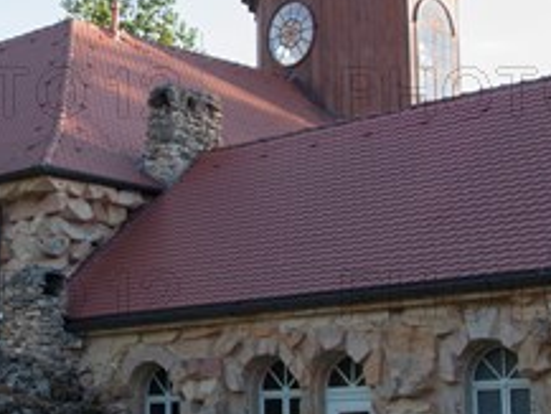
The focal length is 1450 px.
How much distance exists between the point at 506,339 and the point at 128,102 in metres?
9.00

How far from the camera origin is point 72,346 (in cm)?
1857

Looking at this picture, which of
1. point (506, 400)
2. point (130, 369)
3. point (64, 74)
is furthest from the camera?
point (64, 74)

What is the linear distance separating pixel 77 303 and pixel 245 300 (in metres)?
3.02

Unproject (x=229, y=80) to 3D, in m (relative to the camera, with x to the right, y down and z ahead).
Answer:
(-0.80, -2.25, 25.64)

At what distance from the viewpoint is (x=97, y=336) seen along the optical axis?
726 inches

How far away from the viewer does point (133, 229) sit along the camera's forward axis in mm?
19580

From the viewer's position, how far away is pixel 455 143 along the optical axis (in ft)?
58.6

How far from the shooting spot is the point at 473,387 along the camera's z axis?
15106mm

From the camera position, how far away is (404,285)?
15244mm

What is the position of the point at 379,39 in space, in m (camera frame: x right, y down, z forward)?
(1.95, -3.18, 27.81)

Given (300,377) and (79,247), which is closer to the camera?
(300,377)

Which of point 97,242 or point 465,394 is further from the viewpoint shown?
point 97,242

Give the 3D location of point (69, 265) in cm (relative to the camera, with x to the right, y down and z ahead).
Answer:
(-271, 78, 1902)

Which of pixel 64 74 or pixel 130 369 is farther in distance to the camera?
pixel 64 74

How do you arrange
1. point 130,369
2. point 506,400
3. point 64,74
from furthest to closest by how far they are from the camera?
point 64,74 > point 130,369 > point 506,400

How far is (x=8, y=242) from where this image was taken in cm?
1934

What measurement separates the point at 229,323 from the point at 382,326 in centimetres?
212

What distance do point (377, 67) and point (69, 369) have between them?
11.3 metres

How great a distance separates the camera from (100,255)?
759 inches

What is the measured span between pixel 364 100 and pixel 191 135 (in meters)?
7.21

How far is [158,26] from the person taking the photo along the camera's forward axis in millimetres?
37675

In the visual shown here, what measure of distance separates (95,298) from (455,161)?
191 inches
